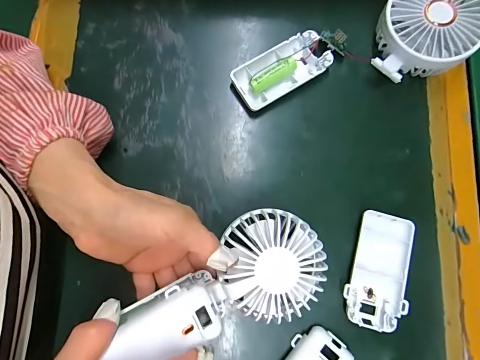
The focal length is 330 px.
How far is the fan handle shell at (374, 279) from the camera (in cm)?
28.1
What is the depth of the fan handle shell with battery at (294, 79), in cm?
31.1
